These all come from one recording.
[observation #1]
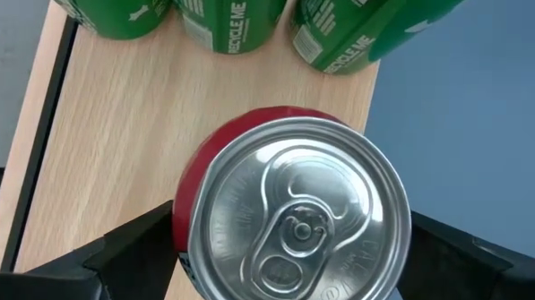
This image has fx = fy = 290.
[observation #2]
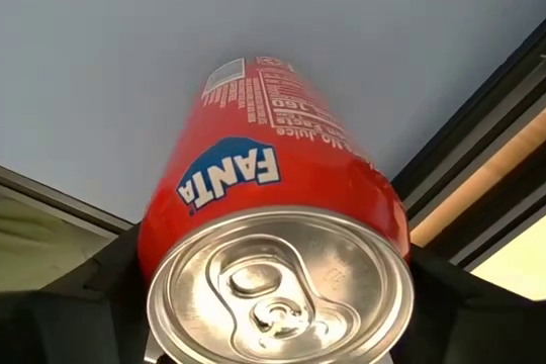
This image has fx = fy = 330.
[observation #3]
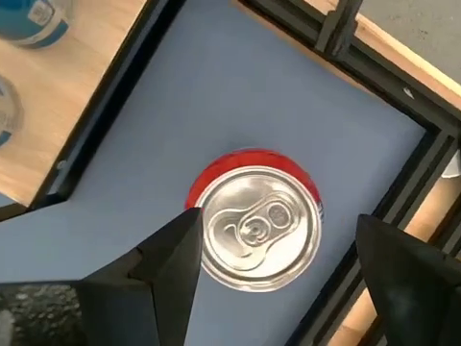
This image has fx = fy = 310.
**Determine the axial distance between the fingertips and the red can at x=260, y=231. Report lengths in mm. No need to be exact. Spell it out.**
twelve millimetres

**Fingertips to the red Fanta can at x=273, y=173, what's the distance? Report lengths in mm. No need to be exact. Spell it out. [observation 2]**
forty-nine millimetres

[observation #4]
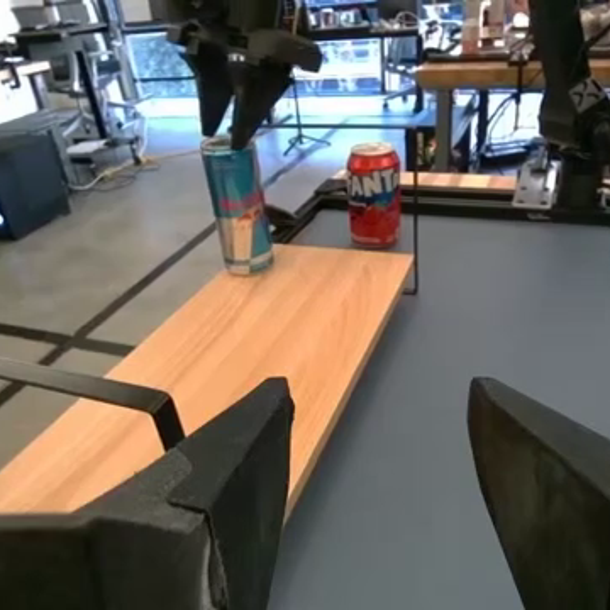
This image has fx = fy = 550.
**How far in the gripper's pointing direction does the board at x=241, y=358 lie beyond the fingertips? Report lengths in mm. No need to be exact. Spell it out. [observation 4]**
three hundred twenty-three millimetres

